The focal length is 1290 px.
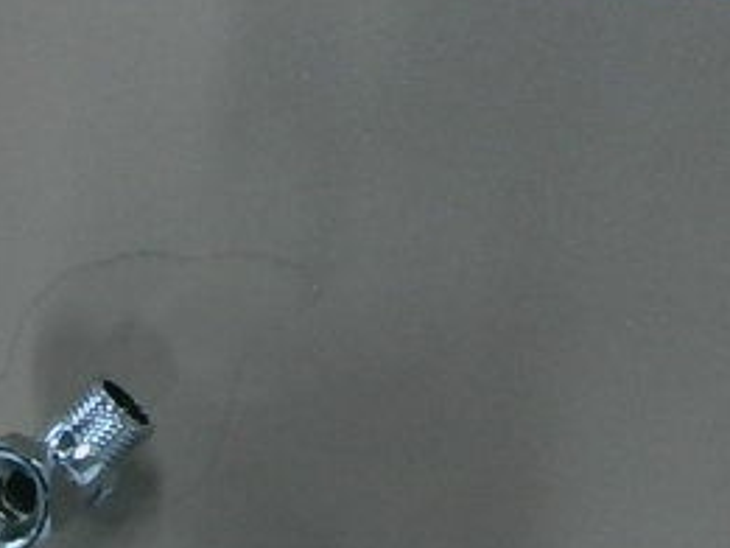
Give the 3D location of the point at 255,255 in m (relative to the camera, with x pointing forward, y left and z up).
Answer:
(0.338, 0.028, 0.005)

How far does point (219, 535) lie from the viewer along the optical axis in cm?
33.9

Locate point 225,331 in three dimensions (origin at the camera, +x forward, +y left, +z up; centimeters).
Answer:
(33.8, 3.6, -1.5)

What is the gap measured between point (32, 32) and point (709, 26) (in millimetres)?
179

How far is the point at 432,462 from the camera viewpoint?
333 millimetres

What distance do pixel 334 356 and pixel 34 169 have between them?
94mm

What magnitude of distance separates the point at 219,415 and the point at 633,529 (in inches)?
4.26

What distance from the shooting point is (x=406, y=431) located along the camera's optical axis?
0.333 meters

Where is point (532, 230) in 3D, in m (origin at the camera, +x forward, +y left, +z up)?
(0.330, -0.043, 0.011)

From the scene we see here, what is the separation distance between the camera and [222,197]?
33.8 centimetres

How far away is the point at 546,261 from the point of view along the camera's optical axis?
0.329m

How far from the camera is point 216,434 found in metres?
0.339

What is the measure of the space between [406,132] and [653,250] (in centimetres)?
6.9

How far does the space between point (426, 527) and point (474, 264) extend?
2.65 inches

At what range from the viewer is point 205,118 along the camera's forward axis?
33.9 cm

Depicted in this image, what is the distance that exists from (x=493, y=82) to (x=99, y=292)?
4.60 inches

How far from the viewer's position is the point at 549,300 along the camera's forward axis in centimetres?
32.9

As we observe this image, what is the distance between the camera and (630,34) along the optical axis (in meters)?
0.327
